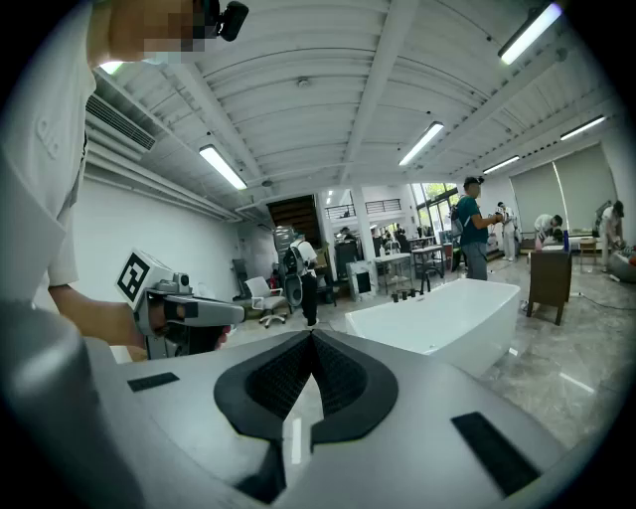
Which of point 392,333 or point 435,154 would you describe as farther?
point 435,154

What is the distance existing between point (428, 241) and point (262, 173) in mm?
4984

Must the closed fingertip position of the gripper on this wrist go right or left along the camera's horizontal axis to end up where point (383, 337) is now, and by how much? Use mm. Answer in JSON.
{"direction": "right", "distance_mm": 604}

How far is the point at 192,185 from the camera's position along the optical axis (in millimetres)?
2233

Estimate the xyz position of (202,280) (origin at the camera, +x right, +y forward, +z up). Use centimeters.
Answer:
(-219.6, 249.1, -49.3)

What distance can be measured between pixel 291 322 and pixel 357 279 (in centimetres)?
149.8

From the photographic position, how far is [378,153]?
2.545m

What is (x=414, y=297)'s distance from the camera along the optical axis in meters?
1.248

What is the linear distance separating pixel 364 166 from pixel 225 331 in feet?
12.201

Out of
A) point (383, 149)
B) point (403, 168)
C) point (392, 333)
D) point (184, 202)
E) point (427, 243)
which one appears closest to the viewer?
point (392, 333)

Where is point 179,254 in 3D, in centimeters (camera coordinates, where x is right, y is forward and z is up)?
(-230.5, 203.1, 2.3)

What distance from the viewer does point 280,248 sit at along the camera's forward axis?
3.502m

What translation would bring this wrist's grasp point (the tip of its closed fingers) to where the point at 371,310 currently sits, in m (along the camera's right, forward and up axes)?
(0.494, 1.137, -0.436)

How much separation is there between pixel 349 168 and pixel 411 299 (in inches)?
102.88

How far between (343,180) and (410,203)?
2842 mm

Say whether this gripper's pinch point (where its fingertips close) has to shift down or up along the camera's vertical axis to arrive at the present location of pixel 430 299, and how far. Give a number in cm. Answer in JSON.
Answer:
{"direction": "down", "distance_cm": 38.2}

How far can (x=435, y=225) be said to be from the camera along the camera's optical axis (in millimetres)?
4188

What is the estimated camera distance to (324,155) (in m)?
2.456

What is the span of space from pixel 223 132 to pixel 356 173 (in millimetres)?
2881

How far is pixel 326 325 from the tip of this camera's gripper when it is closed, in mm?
2358

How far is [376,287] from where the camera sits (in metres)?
2.967

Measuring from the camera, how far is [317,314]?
105.10 inches

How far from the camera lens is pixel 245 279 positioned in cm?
403.7

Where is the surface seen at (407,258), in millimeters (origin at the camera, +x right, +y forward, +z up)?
(2050, 3058, -81)

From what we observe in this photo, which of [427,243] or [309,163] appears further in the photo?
[427,243]

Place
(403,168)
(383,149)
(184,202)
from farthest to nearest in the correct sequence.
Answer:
1. (403,168)
2. (383,149)
3. (184,202)

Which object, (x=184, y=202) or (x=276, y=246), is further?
(x=276, y=246)
